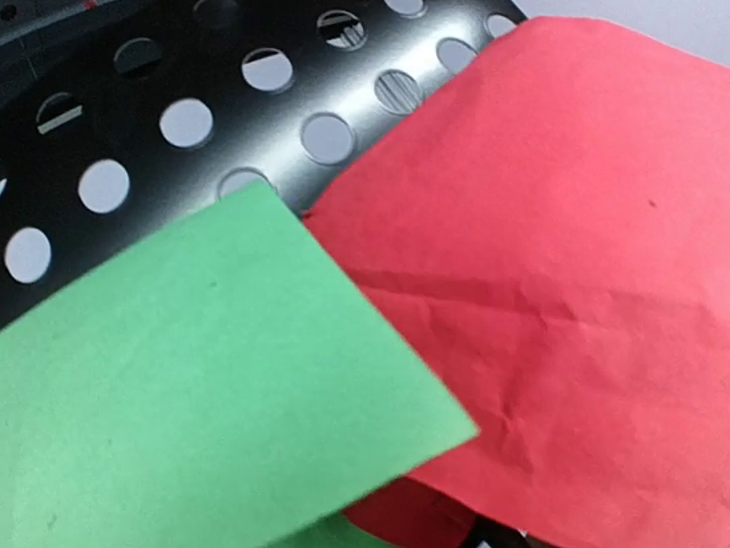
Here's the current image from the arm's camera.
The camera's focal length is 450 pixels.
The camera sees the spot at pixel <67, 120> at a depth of 15.6 cm.
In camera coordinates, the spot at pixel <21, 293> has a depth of 14.4 cm.
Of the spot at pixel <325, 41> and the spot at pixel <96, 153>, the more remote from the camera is the spot at pixel <325, 41>.
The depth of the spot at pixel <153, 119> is 16.6 cm.
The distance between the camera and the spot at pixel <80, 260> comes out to 15.2 cm.
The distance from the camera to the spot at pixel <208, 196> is 16.8 cm.
